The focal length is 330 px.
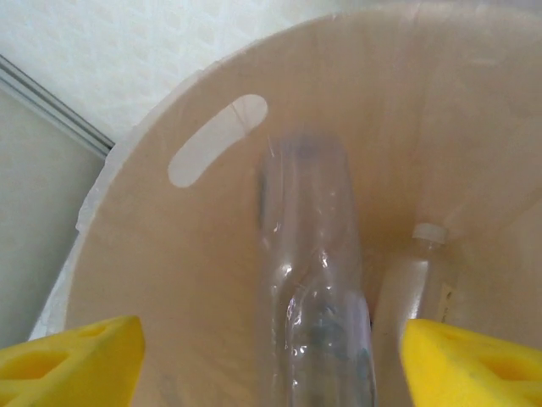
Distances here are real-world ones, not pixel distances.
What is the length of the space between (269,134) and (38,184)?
0.653m

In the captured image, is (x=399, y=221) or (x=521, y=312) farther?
(x=399, y=221)

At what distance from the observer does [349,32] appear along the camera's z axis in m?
0.189

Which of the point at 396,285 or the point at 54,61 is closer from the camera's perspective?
the point at 396,285

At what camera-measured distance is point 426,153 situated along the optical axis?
246 mm

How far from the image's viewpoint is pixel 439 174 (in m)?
0.258

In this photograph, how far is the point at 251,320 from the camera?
30.6 cm

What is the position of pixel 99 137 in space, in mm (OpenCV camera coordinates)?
(-406, -162, 784)

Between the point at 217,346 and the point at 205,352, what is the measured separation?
1.6 cm

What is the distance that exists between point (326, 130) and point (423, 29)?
0.099 meters

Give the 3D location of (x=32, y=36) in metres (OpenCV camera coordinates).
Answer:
(-0.385, -0.275, 0.534)

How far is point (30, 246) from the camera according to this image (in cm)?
67.5

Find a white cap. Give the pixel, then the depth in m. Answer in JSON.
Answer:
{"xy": [429, 232], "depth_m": 0.327}

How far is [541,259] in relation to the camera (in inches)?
7.76

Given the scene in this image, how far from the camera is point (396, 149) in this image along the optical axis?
25.8 centimetres

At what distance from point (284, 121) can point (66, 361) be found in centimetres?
21.1

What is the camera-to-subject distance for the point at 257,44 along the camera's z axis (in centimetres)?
20.2

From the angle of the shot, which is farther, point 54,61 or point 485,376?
point 54,61
